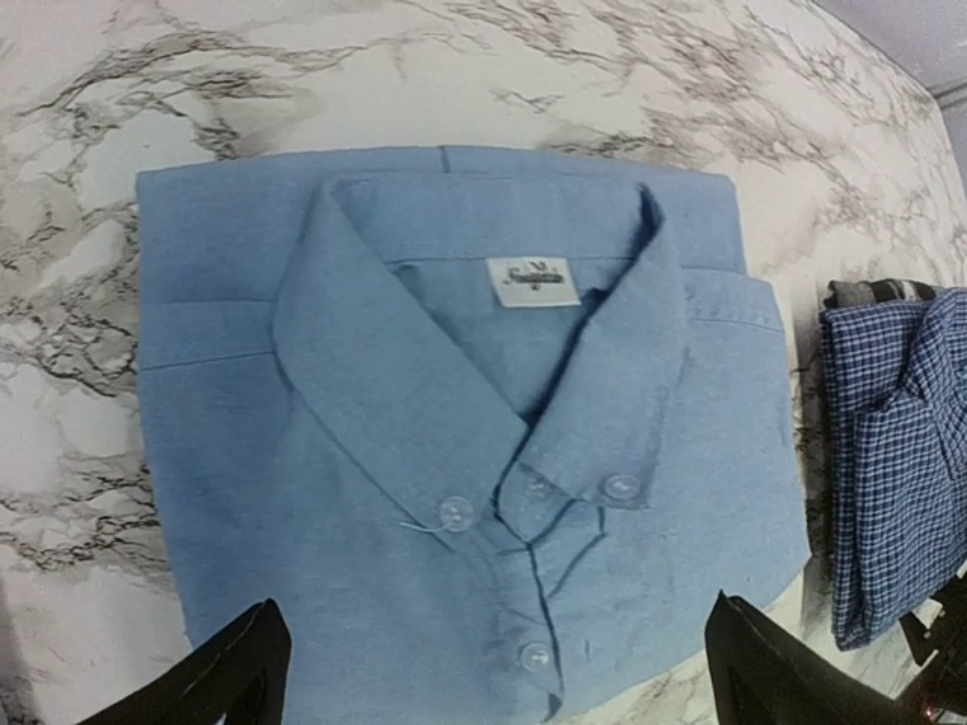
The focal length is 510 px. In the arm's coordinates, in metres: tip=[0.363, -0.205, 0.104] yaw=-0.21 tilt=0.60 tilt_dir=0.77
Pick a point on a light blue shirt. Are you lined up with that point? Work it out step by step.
Light blue shirt: at (494, 506)
Going straight down, the gripper lands at: (423, 551)
Gap right in the picture ≈ 0.027 m
Gap up in the picture ≈ 0.012 m
Picture right, in the arm's axes = (cos(yaw), sin(yaw)) = (cos(-0.21), sin(-0.21)) = (0.978, -0.208)
Picture up, in the arm's axes = (-sin(yaw), cos(yaw)) = (0.208, 0.978)
Move = gap right × picture right + gap up × picture up = 0.027 × (0.978, -0.208) + 0.012 × (0.208, 0.978) = (0.029, 0.006) m
Goal = tip + move = (0.363, -0.205) + (0.029, 0.006) = (0.392, -0.199) m
Distance to move = √(0.029² + 0.006²) = 0.030 m
Lined up (within 0.02 m)? 0.030 ≥ 0.02, so no
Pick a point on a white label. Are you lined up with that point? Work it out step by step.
White label: at (525, 280)
Going straight down, the gripper lands at: (423, 551)
Gap right in the picture ≈ 0.036 m
Gap up in the picture ≈ 0.089 m
Picture right, in the arm's axes = (cos(yaw), sin(yaw)) = (cos(-0.21), sin(-0.21)) = (0.978, -0.208)
Picture up, in the arm's axes = (-sin(yaw), cos(yaw)) = (0.208, 0.978)
Move = gap right × picture right + gap up × picture up = 0.036 × (0.978, -0.208) + 0.089 × (0.208, 0.978) = (0.054, 0.080) m
Goal = tip + move = (0.363, -0.205) + (0.054, 0.080) = (0.417, -0.125) m
Distance to move = √(0.054² + 0.080²) = 0.097 m
Lined up (within 0.02 m)? 0.097 ≥ 0.02, so no
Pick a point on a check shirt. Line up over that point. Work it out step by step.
Check shirt: at (895, 355)
Going straight down, the gripper lands at: (423, 551)
Gap right in the picture ≈ 0.260 m
Gap up in the picture ≈ 0.067 m
Picture right, in the arm's axes = (cos(yaw), sin(yaw)) = (cos(-0.21), sin(-0.21)) = (0.978, -0.208)
Picture up, in the arm's axes = (-sin(yaw), cos(yaw)) = (0.208, 0.978)
Move = gap right × picture right + gap up × picture up = 0.260 × (0.978, -0.208) + 0.067 × (0.208, 0.978) = (0.268, 0.011) m
Goal = tip + move = (0.363, -0.205) + (0.268, 0.011) = (0.631, -0.194) m
Distance to move = √(0.268² + 0.011²) = 0.268 m
Lined up before the move (within 0.02 m)? 0.268 ≥ 0.02, so no
